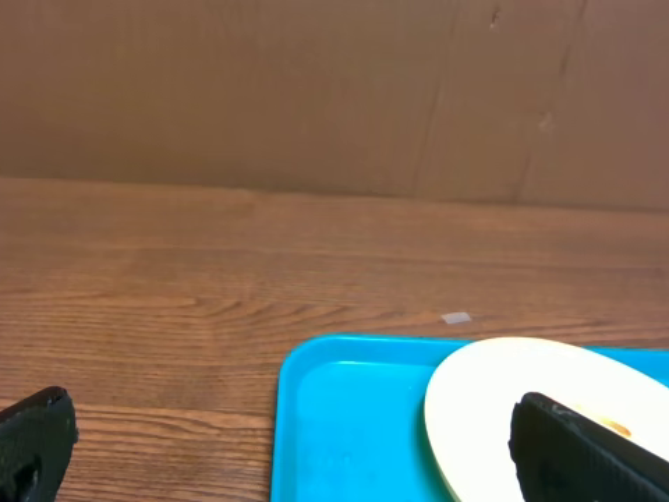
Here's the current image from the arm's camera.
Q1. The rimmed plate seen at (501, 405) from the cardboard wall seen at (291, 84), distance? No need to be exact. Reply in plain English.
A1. Straight-line distance, the rimmed plate seen at (501, 405) to the cardboard wall seen at (291, 84): 408 millimeters.

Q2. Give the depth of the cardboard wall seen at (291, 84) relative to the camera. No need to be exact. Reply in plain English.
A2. Along the camera's viewing axis, the cardboard wall seen at (291, 84) is 536 millimeters out.

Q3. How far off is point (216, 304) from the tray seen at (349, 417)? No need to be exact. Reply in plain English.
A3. The distance from the tray seen at (349, 417) to point (216, 304) is 156 millimeters.

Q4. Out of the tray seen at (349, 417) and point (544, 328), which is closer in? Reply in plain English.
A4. Between the tray seen at (349, 417) and point (544, 328), the one that comes first in depth is the tray seen at (349, 417).

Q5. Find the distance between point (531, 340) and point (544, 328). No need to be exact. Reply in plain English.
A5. As the crow flies, point (531, 340) to point (544, 328) is 67 millimeters.

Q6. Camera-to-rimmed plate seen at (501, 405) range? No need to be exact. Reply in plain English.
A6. Looking through the camera, the rimmed plate seen at (501, 405) is about 323 millimeters away.

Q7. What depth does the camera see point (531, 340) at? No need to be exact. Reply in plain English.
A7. The range from the camera to point (531, 340) is 352 millimeters.

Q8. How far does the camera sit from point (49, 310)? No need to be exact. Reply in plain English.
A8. From where the picture was taken, point (49, 310) is about 356 millimeters away.

